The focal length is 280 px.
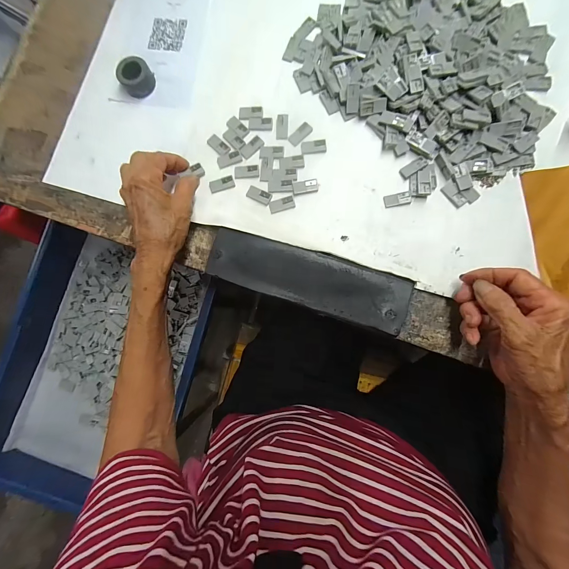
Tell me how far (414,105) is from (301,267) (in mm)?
216

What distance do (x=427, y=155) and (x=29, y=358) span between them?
0.66 metres

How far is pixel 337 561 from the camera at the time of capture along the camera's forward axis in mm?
197

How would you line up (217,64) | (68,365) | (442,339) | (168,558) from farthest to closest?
1. (68,365)
2. (217,64)
3. (442,339)
4. (168,558)

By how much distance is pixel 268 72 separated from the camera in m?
0.34

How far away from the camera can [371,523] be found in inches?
8.98

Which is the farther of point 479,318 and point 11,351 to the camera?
point 11,351

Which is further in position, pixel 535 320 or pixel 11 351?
pixel 11 351

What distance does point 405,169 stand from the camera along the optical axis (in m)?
0.31

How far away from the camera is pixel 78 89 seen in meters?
0.35

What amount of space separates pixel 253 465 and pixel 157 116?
40.3 centimetres

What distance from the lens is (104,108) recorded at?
0.35 meters

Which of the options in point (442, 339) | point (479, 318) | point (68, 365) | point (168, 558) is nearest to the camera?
point (168, 558)

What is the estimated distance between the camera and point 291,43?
0.34m

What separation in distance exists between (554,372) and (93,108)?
1.789 ft

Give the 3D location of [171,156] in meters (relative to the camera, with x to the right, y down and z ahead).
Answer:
(-0.119, -0.135, 0.295)

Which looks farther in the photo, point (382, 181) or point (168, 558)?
point (382, 181)

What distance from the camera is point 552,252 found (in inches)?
11.40

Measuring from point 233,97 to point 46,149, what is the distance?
0.786ft

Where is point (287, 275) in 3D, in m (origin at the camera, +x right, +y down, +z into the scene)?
(0.004, -0.010, 0.295)

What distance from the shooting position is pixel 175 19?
1.171 feet

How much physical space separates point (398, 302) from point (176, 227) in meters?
0.23

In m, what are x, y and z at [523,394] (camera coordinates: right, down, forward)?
(0.202, 0.093, 0.236)
